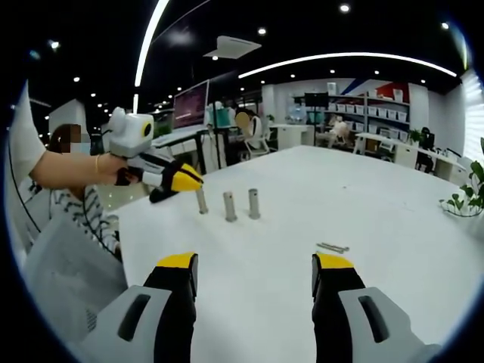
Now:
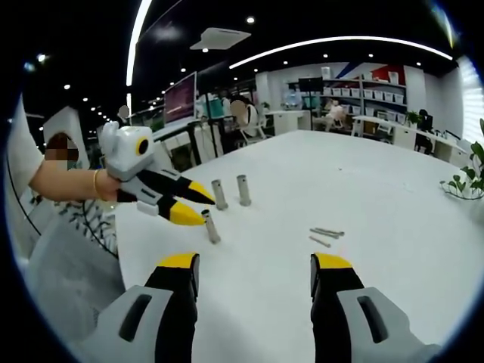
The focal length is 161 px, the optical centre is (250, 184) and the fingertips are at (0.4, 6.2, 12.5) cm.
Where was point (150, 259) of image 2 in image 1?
[151, 262]
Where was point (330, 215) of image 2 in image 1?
[334, 230]
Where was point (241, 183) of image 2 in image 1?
[252, 197]
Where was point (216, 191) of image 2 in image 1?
[227, 203]
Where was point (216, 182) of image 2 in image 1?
[228, 194]
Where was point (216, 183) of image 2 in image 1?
[228, 195]
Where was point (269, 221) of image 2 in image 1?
[277, 235]
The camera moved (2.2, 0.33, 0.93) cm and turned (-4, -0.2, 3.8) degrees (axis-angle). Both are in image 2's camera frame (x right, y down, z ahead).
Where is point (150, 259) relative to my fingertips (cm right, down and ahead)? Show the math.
Same point in image 1: (151, 262)
Lens distortion: too large to triangulate
Depth ≈ 22.1 cm
Right of the camera ≈ -17.5 cm
Down from the camera ≈ 13.2 cm
From the fingertips = (right, down, depth) - fingertips = (-17.5, 13.2, 22.1) - (0.4, 6.2, 12.5) = (-17.9, 7.0, 9.6) cm
Would closing now pinch that exact spot? no
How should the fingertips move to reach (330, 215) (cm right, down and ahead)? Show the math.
Same point in image 1: (334, 230)
Lens distortion: too large to triangulate
Depth ≈ 27.6 cm
Right of the camera ≈ 15.3 cm
Down from the camera ≈ 5.8 cm
From the fingertips = (right, down, depth) - fingertips = (15.3, 5.8, 27.6) - (0.4, 6.2, 12.5) = (14.9, -0.4, 15.1) cm
Would closing now pinch that exact spot? no
